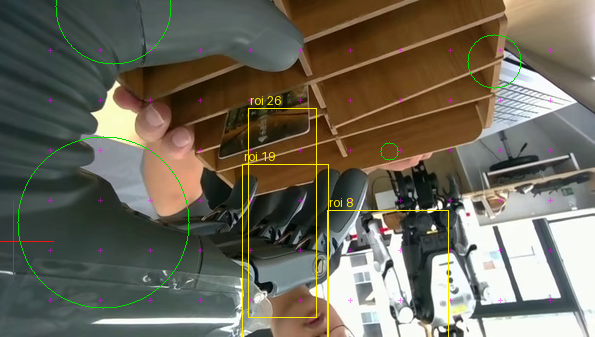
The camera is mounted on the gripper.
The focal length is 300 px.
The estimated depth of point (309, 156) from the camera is 24 cm.
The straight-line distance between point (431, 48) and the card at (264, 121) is 11 cm.
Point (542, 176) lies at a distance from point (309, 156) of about 276 cm.
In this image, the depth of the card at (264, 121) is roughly 17 cm.
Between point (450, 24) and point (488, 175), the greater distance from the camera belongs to point (488, 175).
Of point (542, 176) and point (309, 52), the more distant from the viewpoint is point (542, 176).
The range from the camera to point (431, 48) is 18 cm.
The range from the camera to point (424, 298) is 177 cm.
